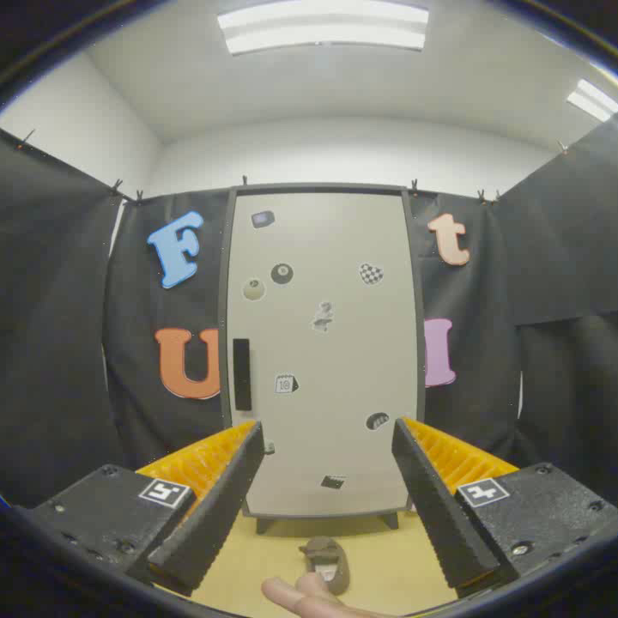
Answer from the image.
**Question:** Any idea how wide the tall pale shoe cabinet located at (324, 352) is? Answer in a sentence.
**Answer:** The width of the tall pale shoe cabinet located at (324, 352) is 0.348 m.

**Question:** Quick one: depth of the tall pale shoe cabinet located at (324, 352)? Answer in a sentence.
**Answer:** Seen from the camera, the tall pale shoe cabinet located at (324, 352) lies at a depth of 0.490 m.

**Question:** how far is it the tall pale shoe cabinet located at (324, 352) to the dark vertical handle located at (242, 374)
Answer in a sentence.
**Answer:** The segment joining the tall pale shoe cabinet located at (324, 352) and the dark vertical handle located at (242, 374) has a length of 0.150 m.

